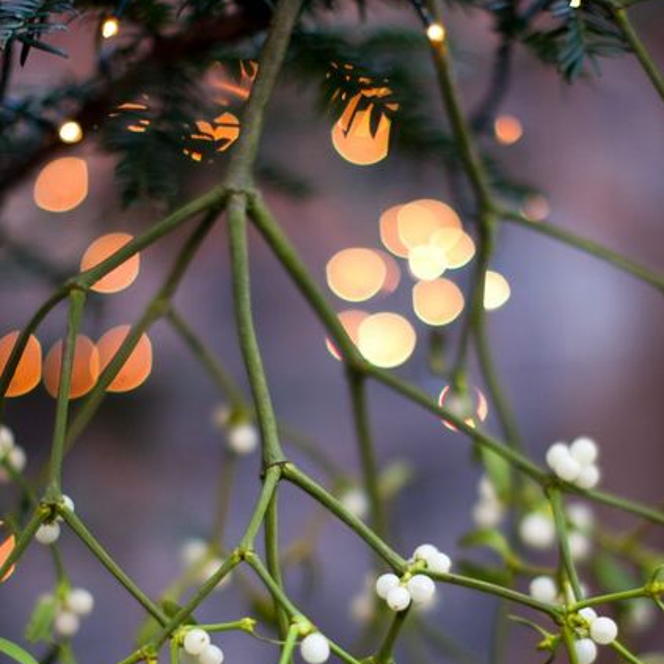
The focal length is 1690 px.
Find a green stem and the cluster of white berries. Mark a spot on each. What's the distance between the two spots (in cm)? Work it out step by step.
Green stem: pixel (65, 391), depth ≈ 51.1 cm
Cluster of white berries: pixel (413, 583), depth ≈ 47.0 cm
Gap in the image plane ≈ 11.8 cm
Depth gap = 51.1 − 47.0 = 4.1 cm
Distance = √(gap in the image plane² + depth gap²) = √(11.8² + 4.1²) = 12.5 cm
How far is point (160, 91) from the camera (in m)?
0.598
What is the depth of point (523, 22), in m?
0.615
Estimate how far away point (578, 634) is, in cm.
49.1
